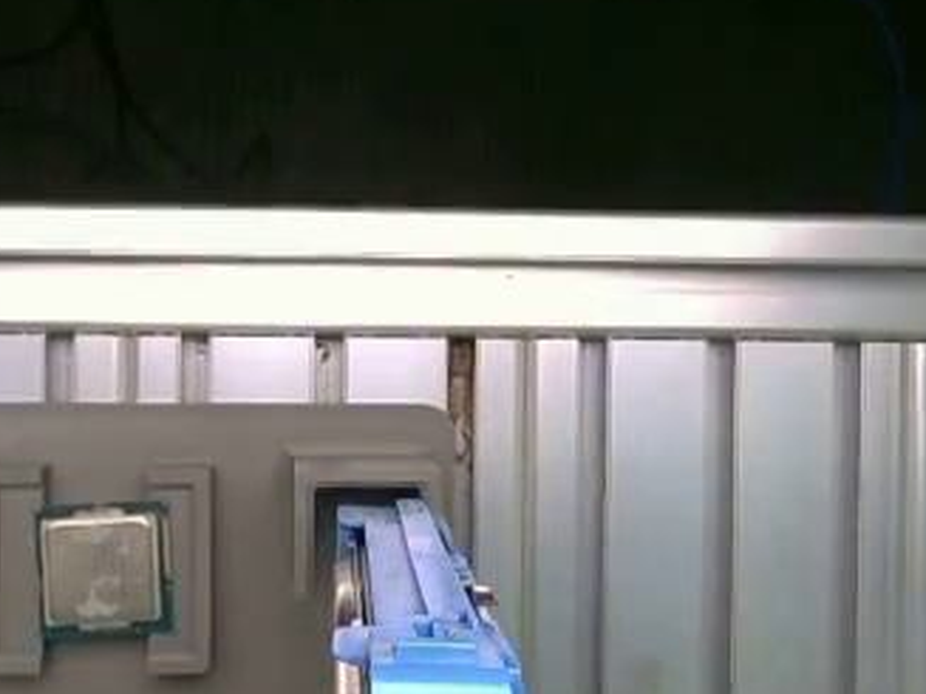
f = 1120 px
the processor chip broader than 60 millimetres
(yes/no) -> No
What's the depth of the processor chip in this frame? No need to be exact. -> 310 millimetres
